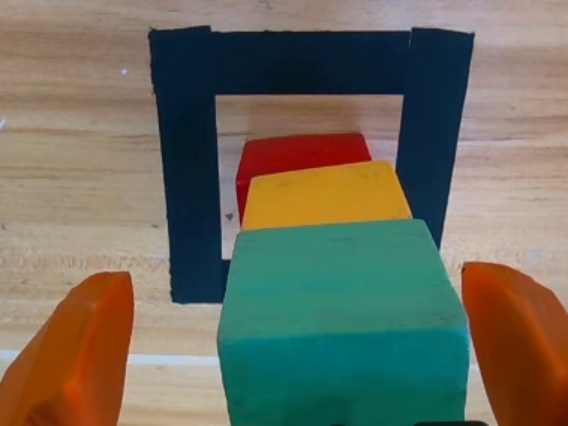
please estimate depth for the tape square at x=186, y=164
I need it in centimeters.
About 21.0 centimeters
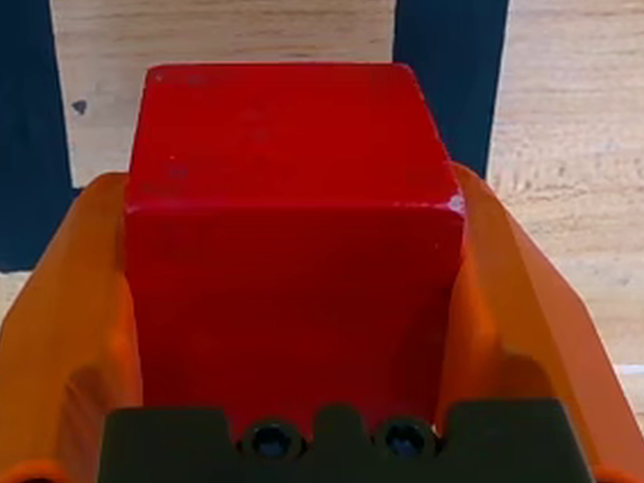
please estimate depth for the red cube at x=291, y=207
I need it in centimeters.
About 10.8 centimeters
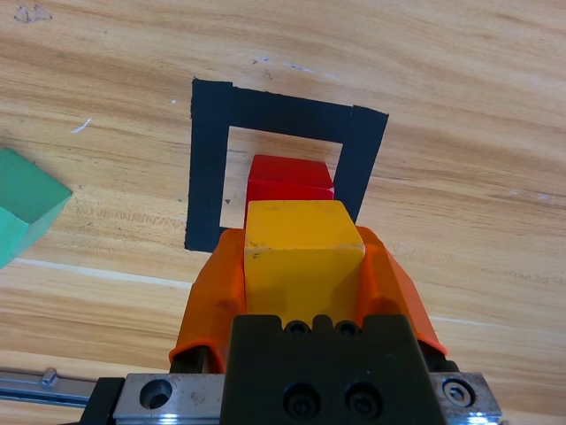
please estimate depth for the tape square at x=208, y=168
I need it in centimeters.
About 19.7 centimeters
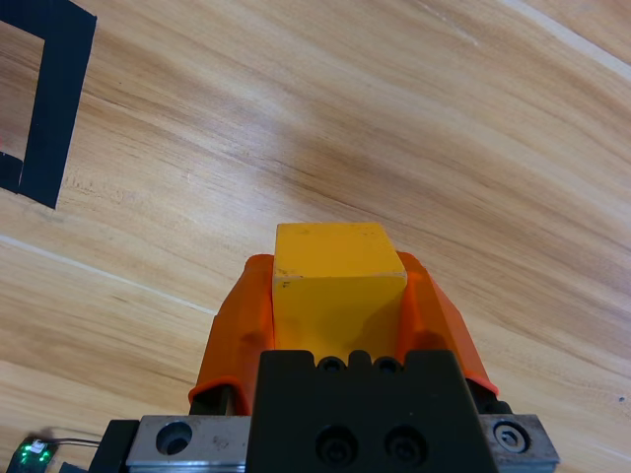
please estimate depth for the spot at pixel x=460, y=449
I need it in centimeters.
About 6.3 centimeters
